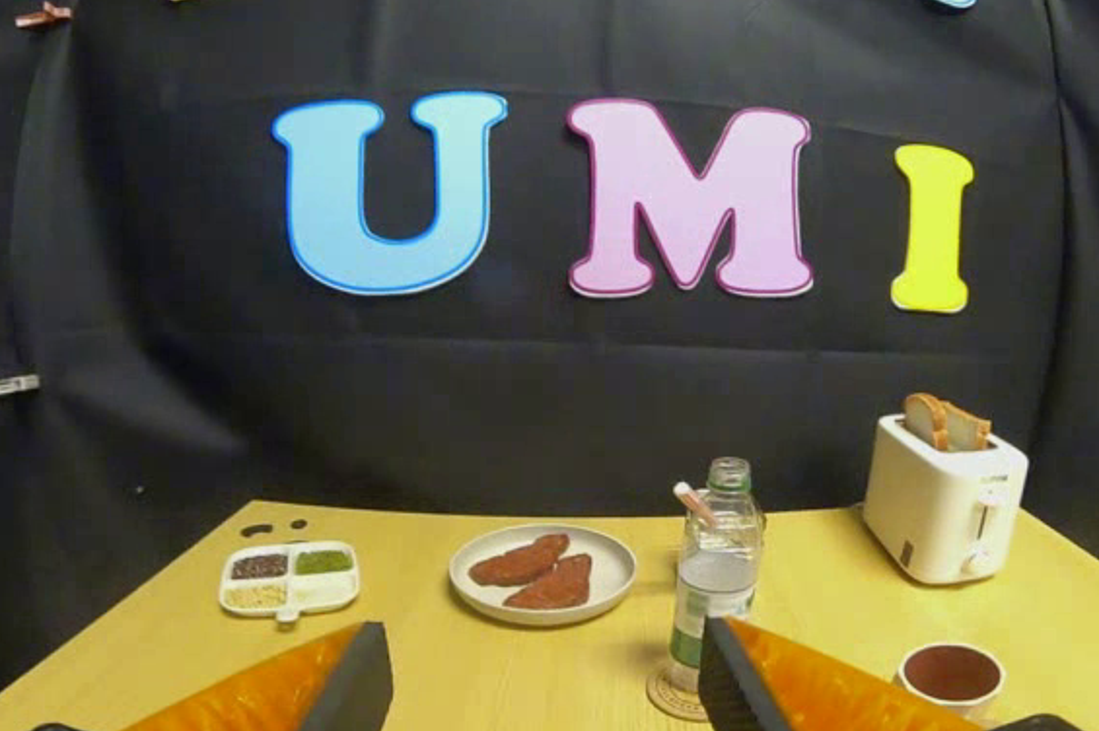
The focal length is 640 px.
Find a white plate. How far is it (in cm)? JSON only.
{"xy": [615, 564], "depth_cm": 69.4}
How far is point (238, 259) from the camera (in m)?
0.800
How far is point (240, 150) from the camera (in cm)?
77.8
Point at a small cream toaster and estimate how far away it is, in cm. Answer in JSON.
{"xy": [944, 490], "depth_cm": 56.3}
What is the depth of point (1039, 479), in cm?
102.5
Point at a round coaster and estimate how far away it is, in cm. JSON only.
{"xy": [668, 695], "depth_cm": 44.1}
